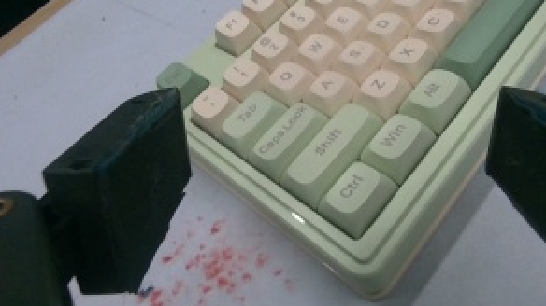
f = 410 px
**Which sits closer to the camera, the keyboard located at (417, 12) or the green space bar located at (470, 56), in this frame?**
green space bar

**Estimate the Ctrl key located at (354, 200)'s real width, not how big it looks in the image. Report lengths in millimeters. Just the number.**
17

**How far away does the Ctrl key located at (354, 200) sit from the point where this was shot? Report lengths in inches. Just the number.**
5

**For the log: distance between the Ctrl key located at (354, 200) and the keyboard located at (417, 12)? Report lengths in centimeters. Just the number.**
9

